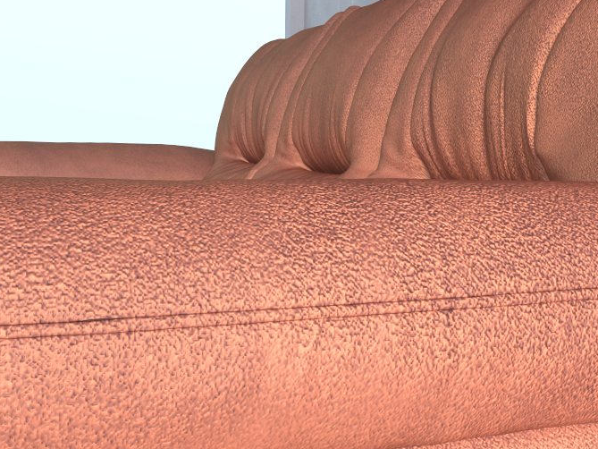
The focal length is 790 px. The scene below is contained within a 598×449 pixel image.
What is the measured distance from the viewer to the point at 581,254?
1.39 feet

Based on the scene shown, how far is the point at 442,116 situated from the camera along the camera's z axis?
1075mm

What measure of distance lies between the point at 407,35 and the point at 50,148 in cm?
130

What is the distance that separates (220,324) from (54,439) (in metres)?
0.09

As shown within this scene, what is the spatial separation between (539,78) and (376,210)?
20.9 inches

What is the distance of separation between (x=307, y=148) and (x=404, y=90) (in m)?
0.44

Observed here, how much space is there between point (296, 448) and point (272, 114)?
58.1 inches

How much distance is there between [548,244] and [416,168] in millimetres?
755

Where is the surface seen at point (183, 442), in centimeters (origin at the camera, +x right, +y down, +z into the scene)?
(-5, 10, 36)

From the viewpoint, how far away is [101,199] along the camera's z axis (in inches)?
14.9

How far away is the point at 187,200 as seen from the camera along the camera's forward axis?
0.39 meters

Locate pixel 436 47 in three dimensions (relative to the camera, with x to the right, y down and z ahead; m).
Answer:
(0.20, -0.25, 1.13)

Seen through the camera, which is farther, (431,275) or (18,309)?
(431,275)

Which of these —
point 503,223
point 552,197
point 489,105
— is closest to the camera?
point 503,223

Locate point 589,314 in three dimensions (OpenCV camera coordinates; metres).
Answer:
(0.15, 0.05, 0.42)

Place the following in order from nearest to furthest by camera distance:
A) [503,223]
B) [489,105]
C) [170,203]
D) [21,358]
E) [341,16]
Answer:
[21,358] < [170,203] < [503,223] < [489,105] < [341,16]

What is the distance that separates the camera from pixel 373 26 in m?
1.43

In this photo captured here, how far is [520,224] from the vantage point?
427mm

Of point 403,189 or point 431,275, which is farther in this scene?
point 403,189

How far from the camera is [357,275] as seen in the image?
0.38 m

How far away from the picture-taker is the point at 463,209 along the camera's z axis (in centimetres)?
42

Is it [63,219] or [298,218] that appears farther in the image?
[298,218]

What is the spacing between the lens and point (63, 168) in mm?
2187
